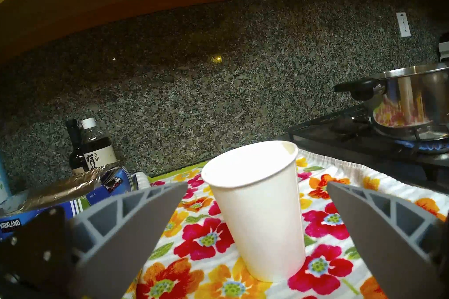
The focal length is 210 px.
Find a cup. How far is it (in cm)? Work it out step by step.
Pixel: (245, 172)
Edges: (248, 145), (257, 278)
Apparent span = sqrt((257 - 248)^2 + (278 - 145)^2) = 133 px
True span ≈ 12.4 cm
Distance = focal length * true span / apparent span = 210 * 12.4 / 133 = 19.6 cm
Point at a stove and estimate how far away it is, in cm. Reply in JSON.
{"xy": [445, 164], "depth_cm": 22.0}
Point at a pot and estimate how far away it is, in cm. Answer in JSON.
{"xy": [427, 101], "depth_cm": 27.6}
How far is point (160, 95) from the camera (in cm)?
59.4
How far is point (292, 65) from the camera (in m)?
0.71
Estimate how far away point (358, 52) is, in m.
0.79
